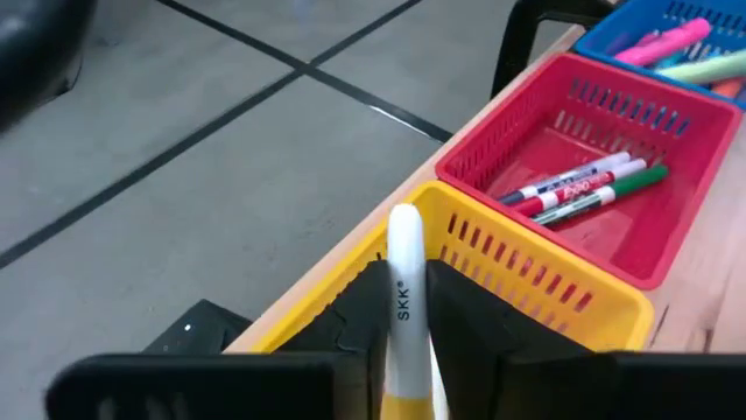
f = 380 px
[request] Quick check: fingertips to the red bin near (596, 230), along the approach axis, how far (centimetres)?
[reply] 12.3
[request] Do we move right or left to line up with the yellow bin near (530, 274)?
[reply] right
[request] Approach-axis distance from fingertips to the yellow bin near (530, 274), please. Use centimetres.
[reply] 6.4
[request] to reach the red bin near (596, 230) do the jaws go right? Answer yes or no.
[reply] yes
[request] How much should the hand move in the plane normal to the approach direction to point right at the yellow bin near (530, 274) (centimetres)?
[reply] right 6.5, down 3.4
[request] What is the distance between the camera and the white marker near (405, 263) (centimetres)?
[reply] 10.2
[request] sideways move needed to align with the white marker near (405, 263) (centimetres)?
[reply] left 0.2
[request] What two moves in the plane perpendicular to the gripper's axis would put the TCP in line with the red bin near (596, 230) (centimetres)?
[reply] right 12.9, down 3.5
